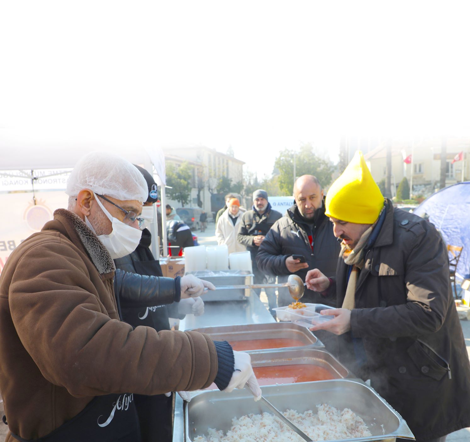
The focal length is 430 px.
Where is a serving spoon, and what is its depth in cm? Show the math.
Position in the image: (291, 284)
Edge pixels: (204, 290), (304, 286)
Size in the image = √((304 - 204)² + (290 - 286)²) = 100 px
Real size ≈ 42.4 cm
Depth = focal length · real size / size in the image = 430 · 42.4 / 100 = 182.3 cm
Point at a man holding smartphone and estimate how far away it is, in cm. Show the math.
Position in the image: (301, 242)
Edge pixels: (290, 303), (310, 175)
Size in the image = √((310 - 290)² + (303 - 175)²) = 130 px
Real size ≈ 69.2 cm
Depth = focal length · real size / size in the image = 430 · 69.2 / 130 = 228.9 cm
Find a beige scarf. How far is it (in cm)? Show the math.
Position in the image: (356, 265)
Edge pixels: (345, 307), (382, 209)
Size in the image = √((382 - 345)² + (307 - 209)²) = 105 px
Real size ≈ 36.5 cm
Depth = focal length · real size / size in the image = 430 · 36.5 / 105 = 149.5 cm
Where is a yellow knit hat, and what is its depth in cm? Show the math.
Position in the image: (355, 195)
Edge pixels: (351, 222), (359, 150)
Size in the image = √((359 - 351)² + (222 - 150)²) = 72 px
Real size ≈ 23.8 cm
Depth = focal length · real size / size in the image = 430 · 23.8 / 72 = 142.1 cm
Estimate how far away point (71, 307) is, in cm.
88.8
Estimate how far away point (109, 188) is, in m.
1.110
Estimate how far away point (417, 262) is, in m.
1.306
